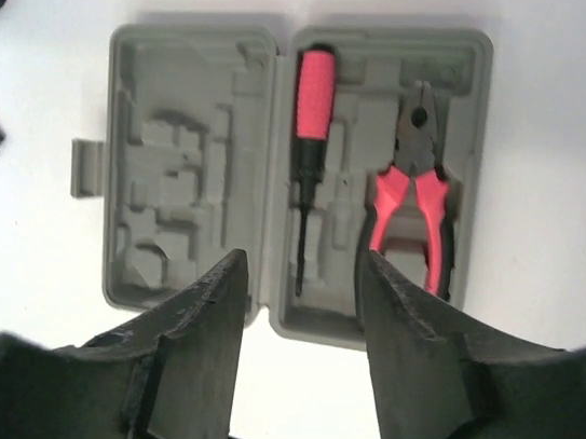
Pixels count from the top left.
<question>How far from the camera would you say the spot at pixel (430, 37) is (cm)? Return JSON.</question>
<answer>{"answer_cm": 24.4}</answer>
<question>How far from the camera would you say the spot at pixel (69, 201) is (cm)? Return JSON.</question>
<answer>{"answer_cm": 34.4}</answer>
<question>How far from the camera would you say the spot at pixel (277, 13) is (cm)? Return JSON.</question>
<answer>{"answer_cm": 28.5}</answer>
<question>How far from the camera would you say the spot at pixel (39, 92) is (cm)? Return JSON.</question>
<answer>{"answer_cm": 34.1}</answer>
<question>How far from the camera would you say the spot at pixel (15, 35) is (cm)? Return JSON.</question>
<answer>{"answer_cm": 34.1}</answer>
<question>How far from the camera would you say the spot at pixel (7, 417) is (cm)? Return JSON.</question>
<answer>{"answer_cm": 3.5}</answer>
